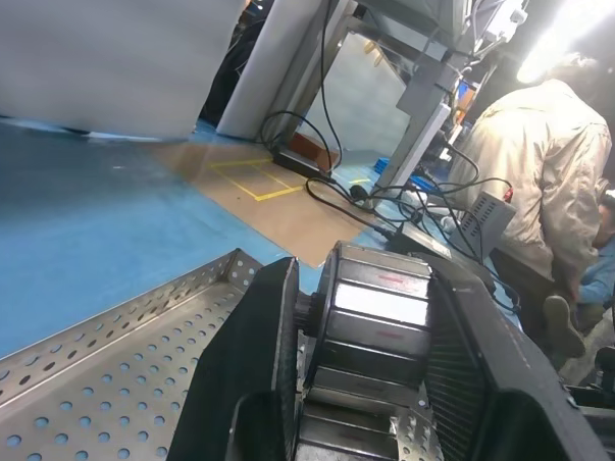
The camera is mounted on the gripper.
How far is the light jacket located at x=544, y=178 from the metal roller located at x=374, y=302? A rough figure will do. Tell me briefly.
Roughly 142 centimetres.
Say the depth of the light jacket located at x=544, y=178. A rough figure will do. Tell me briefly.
I'd say 127 centimetres.
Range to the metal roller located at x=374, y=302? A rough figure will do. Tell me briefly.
Roughly 8 centimetres from the viewpoint.
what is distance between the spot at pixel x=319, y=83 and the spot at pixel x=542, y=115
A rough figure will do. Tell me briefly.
It's about 78 centimetres.
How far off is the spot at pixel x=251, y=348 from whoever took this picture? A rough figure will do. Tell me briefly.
7 centimetres from the camera.
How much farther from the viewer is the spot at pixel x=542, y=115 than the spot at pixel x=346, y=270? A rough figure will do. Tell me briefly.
The spot at pixel x=542, y=115 is 120 centimetres farther back.
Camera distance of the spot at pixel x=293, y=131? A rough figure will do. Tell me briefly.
Estimated at 103 centimetres.
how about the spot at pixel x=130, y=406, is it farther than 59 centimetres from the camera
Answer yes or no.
no
